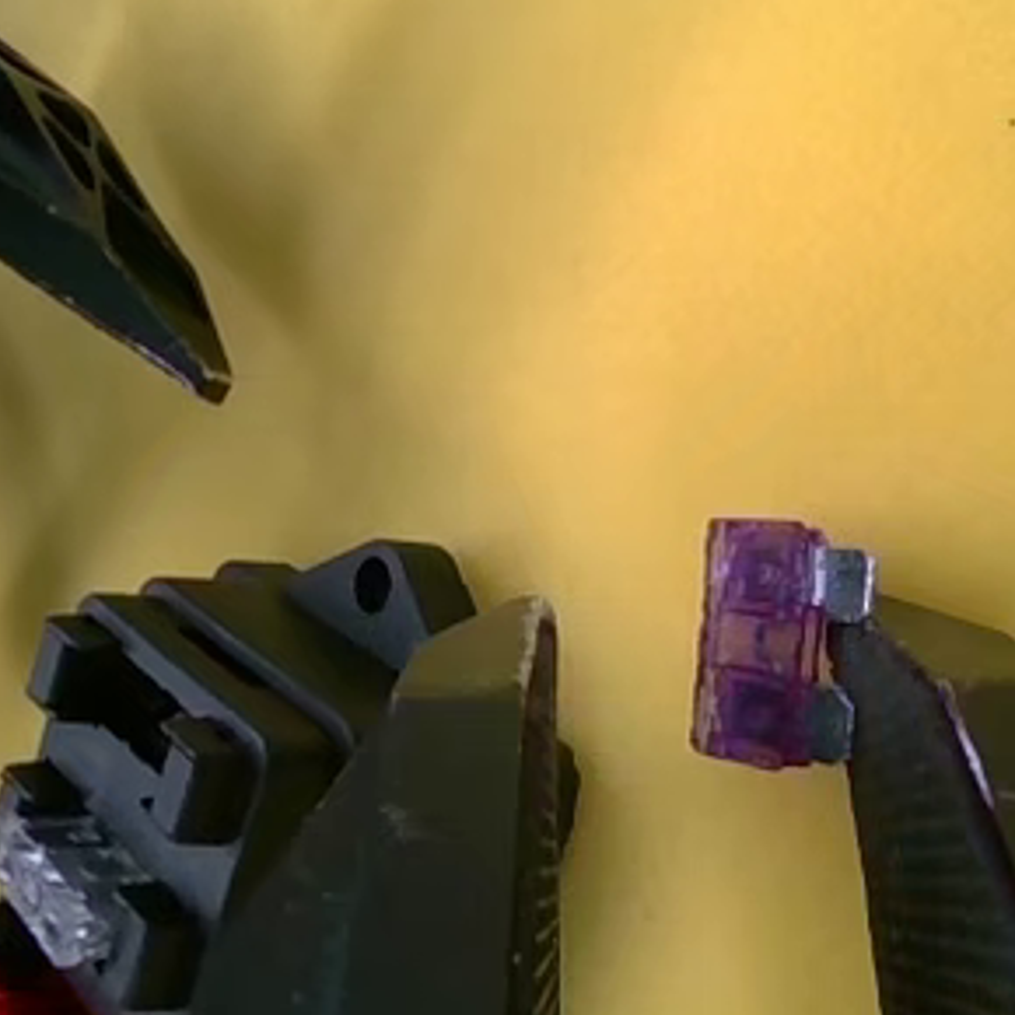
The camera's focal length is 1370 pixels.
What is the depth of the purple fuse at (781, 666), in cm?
10.5
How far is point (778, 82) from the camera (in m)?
0.117
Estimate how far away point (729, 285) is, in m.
0.118
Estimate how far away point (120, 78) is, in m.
0.199
